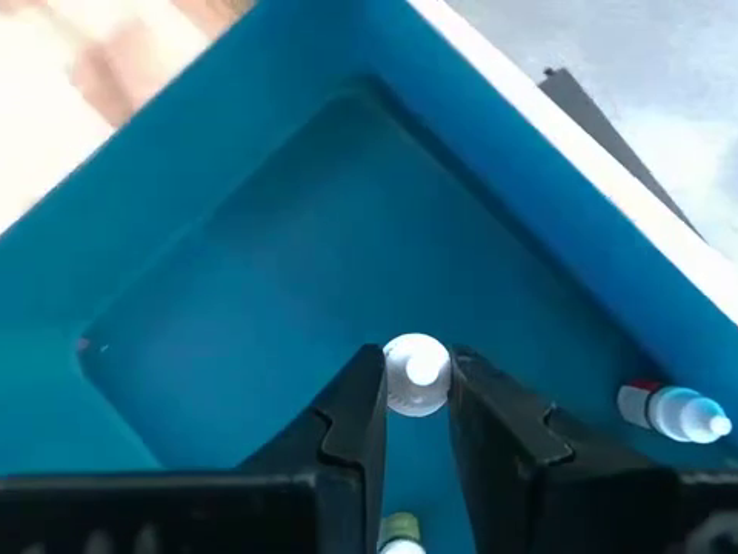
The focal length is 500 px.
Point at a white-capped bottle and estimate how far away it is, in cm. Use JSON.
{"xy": [674, 410], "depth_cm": 16.1}
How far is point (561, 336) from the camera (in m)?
0.200
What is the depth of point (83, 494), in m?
0.035
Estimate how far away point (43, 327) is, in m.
0.185
